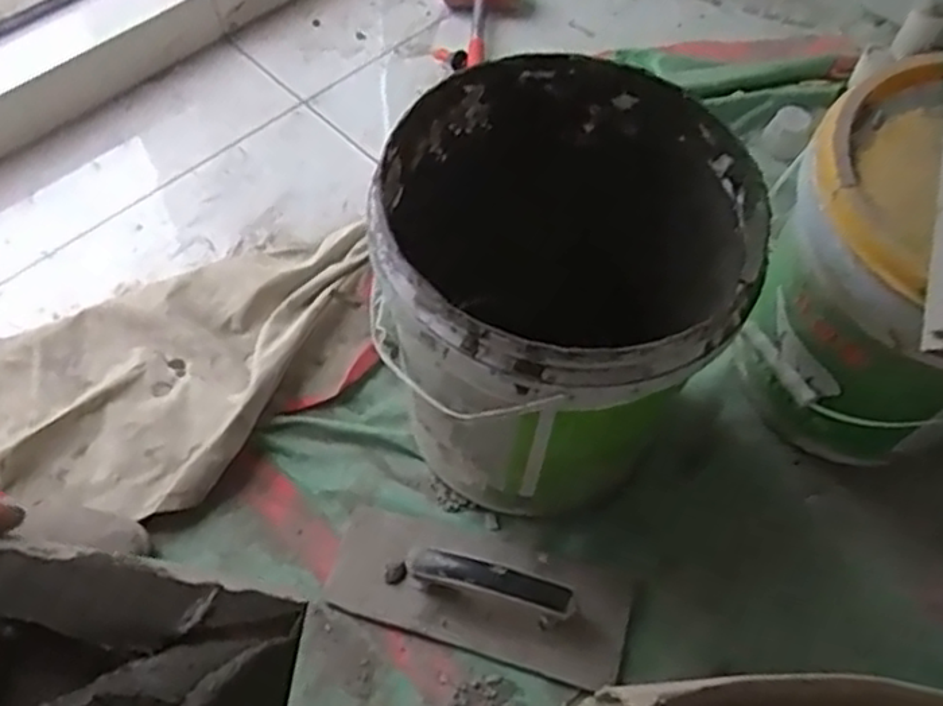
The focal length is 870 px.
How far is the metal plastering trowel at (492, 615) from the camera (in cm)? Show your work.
Edges: (339, 547), (626, 639)
Real size ~ 29.3 cm
Size in pixels = sqrt((626 - 339)**2 + (639 - 547)**2) = 301 px
Depth = focal length * real size / size in pixels = 870 * 29.3 / 301 = 84.7 cm
